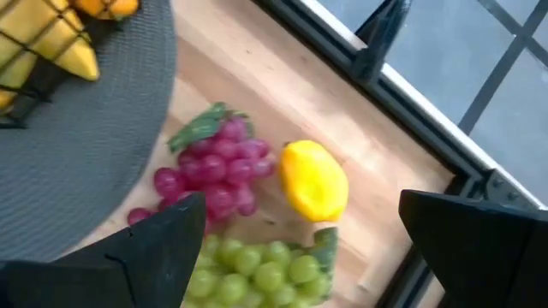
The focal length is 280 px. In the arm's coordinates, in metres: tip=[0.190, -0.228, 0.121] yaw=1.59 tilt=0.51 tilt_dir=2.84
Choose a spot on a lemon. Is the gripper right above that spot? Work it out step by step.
Lemon: pixel (316, 179)
Spot straight below the gripper: (266, 194)
Offset right in the image: about 0.033 m
Offset up in the image: about 0.012 m
Image right, in the arm's axes = (cos(yaw), sin(yaw)) = (cos(1.59), sin(1.59)) = (-0.019, 1.000)
Image up, in the arm's axes = (-sin(yaw), cos(yaw)) = (-1.000, -0.019)
Move = offset right * image right + offset up * image up = 0.033 * (-0.019, 1.000) + 0.012 * (-1.000, -0.019) = (-0.013, 0.033) m
Goal = tip + move = (0.190, -0.228) + (-0.013, 0.033) = (0.177, -0.195) m
Length of the move = sqrt((-0.013)^2 + 0.033^2) = 0.035 m
Lined up (within 0.02 m)? 0.035 >= 0.02, so no
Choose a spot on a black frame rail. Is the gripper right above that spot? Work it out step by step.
Black frame rail: pixel (393, 97)
Spot straight below the gripper: (266, 194)
Offset right in the image: about 0.117 m
Offset up in the image: about 0.089 m
Image right, in the arm's axes = (cos(yaw), sin(yaw)) = (cos(1.59), sin(1.59)) = (-0.019, 1.000)
Image up, in the arm's axes = (-sin(yaw), cos(yaw)) = (-1.000, -0.019)
Move = offset right * image right + offset up * image up = 0.117 * (-0.019, 1.000) + 0.089 * (-1.000, -0.019) = (-0.091, 0.115) m
Goal = tip + move = (0.190, -0.228) + (-0.091, 0.115) = (0.099, -0.113) m
Length of the move = sqrt((-0.091)^2 + 0.115^2) = 0.147 m
Lined up (within 0.02 m)? 0.147 >= 0.02, so no
